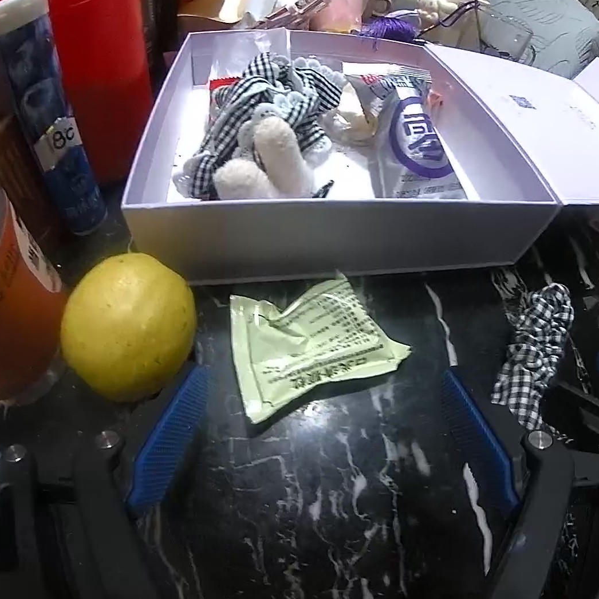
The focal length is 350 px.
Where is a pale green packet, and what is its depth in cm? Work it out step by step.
Pixel: (310, 343)
Endpoints: (234, 364), (367, 312)
Apparent span = √((367 − 234)² + (364 − 312)²) = 143 px
Physical span ≈ 6.3 cm
Depth = focal length × physical span / apparent span = 350 × 6.3 / 143 = 15.4 cm
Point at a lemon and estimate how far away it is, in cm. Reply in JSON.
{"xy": [130, 326], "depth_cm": 10.6}
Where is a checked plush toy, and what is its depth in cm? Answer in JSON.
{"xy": [259, 137], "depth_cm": 13.9}
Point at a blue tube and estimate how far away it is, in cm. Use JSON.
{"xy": [41, 114], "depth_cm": 11.1}
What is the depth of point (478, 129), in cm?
22.8
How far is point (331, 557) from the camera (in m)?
0.109
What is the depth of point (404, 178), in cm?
19.8
